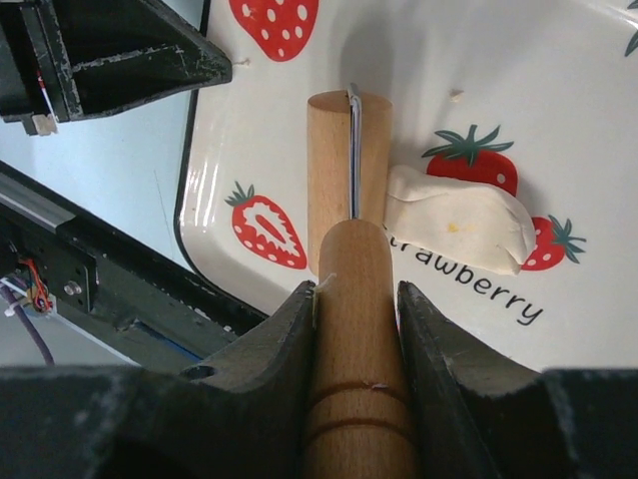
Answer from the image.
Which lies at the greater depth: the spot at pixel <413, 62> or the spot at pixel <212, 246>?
The spot at pixel <212, 246>.
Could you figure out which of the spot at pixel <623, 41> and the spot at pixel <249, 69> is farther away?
The spot at pixel <249, 69>.
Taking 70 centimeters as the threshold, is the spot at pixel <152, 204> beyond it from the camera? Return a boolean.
False
